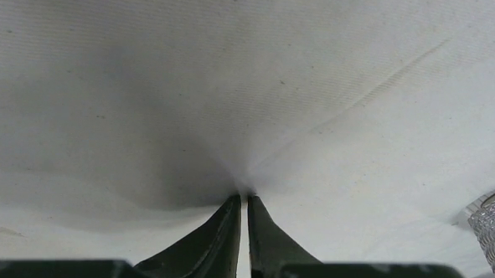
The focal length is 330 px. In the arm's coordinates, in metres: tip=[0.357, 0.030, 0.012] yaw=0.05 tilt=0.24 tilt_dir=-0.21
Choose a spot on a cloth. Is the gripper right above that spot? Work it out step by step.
Cloth: at (239, 59)
Where the gripper would land: (243, 201)
Gap right in the image ≈ 0.001 m
Gap up in the image ≈ 0.080 m
Image right, in the arm's axes = (cos(yaw), sin(yaw)) = (cos(0.05), sin(0.05)) = (0.999, 0.050)
Image up, in the arm's axes = (-sin(yaw), cos(yaw)) = (-0.050, 0.999)
Move = gap right × image right + gap up × image up = 0.001 × (0.999, 0.050) + 0.080 × (-0.050, 0.999) = (-0.003, 0.080) m
Goal = tip + move = (0.357, 0.030) + (-0.003, 0.080) = (0.354, 0.110) m
Distance to move = √((-0.003)² + 0.080²) = 0.080 m
Lined up (within 0.02 m)? 0.080 ≥ 0.02, so no
